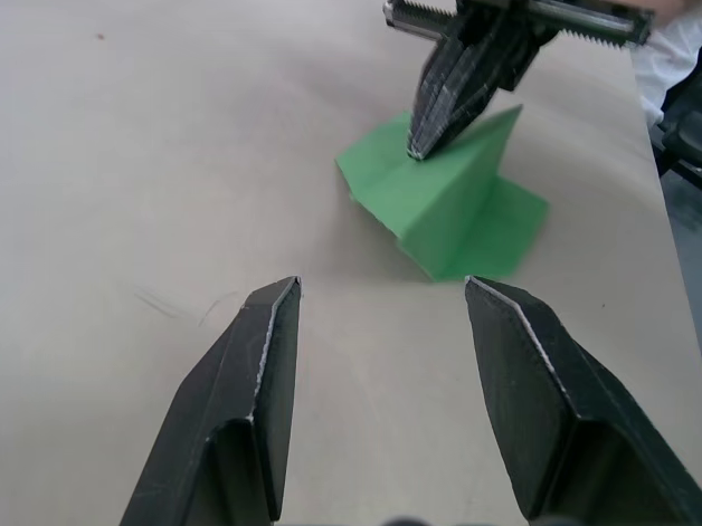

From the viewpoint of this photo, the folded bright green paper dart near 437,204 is 17.4 cm away.
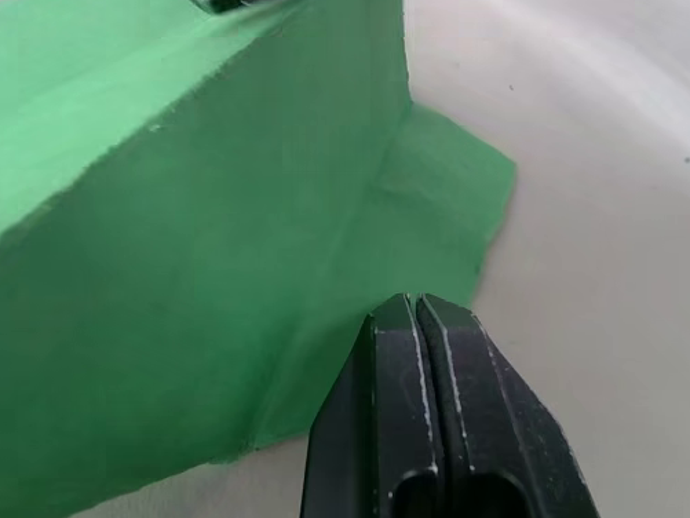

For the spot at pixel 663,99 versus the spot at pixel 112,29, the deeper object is the spot at pixel 663,99.
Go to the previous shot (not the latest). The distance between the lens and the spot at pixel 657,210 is 27.9 cm.
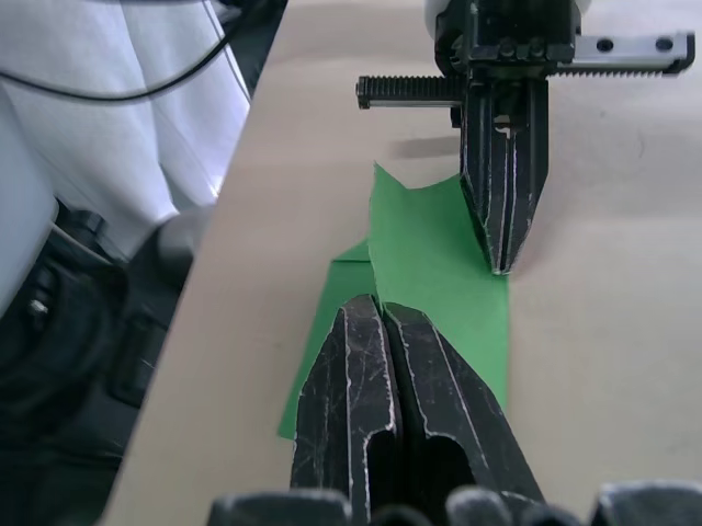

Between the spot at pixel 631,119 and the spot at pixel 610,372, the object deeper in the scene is the spot at pixel 631,119.
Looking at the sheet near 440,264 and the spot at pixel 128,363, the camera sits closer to the sheet near 440,264.
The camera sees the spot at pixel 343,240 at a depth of 18.4 cm.
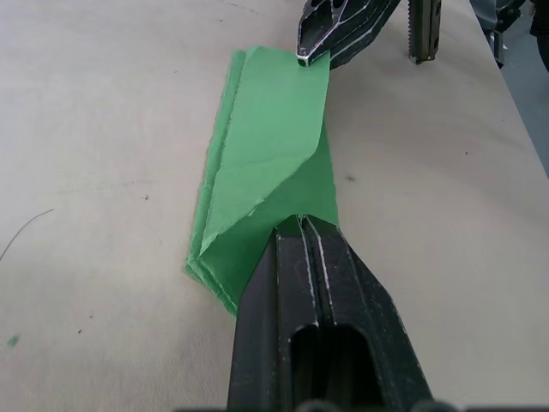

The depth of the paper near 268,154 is 11.3 cm.
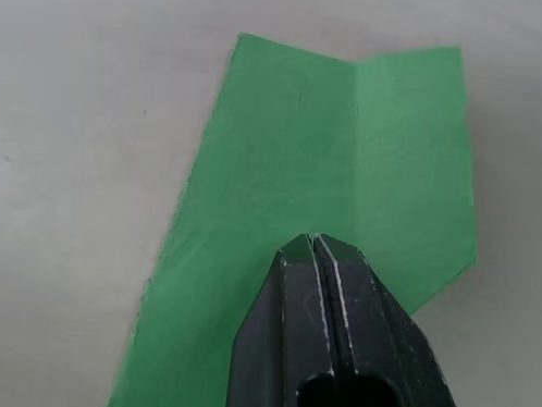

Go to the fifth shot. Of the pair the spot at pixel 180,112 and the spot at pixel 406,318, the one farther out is the spot at pixel 180,112.
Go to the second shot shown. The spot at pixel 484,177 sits 12.9 cm from the camera.
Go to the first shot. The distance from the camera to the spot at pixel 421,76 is 19.1 cm.
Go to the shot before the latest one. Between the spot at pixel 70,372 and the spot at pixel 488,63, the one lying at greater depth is the spot at pixel 488,63.
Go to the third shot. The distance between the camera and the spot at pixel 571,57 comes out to 14.3 cm.
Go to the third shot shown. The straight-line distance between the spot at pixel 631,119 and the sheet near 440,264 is 12.3 cm.
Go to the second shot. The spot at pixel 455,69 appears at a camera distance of 15.8 cm.
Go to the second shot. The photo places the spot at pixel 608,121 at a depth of 16.7 cm.
